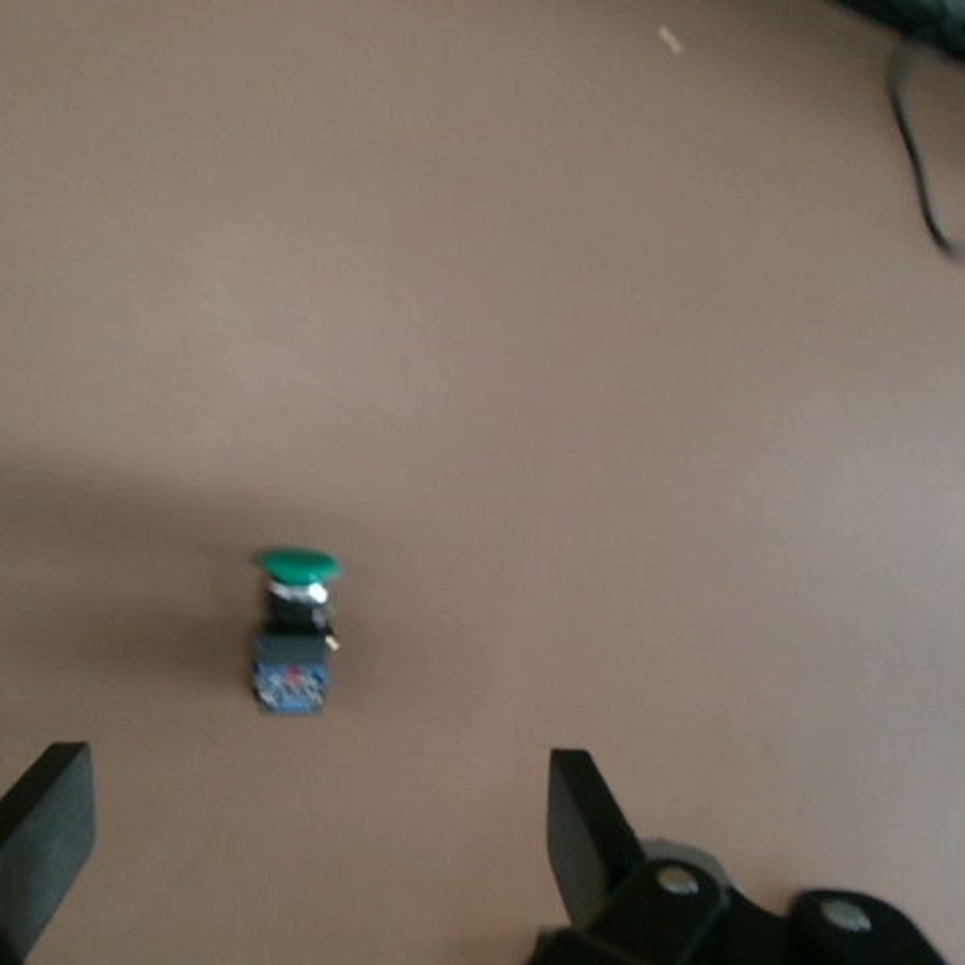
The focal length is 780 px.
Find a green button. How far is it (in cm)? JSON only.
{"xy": [296, 567], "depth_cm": 38.1}
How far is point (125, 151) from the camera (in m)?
0.371
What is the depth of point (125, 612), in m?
0.393
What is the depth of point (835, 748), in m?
0.505
